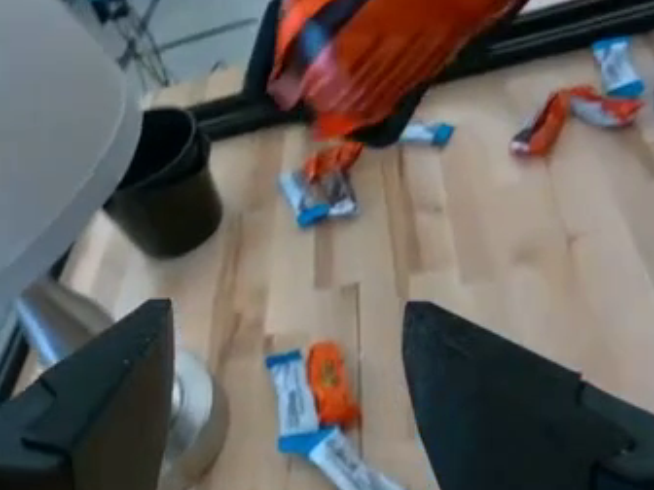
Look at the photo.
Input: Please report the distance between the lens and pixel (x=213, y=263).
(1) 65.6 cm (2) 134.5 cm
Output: 1
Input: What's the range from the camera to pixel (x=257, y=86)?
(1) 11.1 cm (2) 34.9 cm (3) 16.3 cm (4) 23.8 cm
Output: 4
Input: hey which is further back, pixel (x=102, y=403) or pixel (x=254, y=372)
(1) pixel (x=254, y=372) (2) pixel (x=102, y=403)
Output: 1
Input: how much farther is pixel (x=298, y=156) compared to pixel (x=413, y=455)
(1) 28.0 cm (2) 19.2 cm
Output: 1
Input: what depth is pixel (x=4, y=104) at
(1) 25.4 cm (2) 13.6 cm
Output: 1
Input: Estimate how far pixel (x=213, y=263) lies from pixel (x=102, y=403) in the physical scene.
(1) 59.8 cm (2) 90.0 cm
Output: 1
